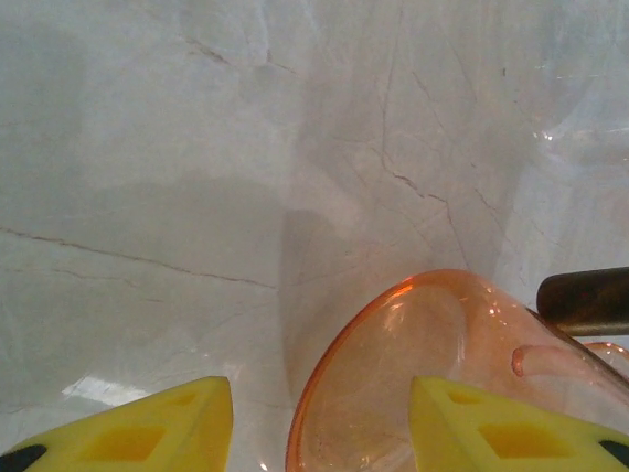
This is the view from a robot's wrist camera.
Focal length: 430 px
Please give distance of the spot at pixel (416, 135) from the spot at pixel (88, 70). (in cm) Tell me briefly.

Close to 9 cm.

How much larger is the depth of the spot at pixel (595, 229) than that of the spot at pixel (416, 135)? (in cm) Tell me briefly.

It's 9 cm farther away.

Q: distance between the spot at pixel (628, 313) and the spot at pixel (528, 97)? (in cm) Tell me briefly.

~8 cm

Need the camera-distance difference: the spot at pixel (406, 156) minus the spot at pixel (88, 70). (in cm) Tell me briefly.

My estimate is 5 cm.

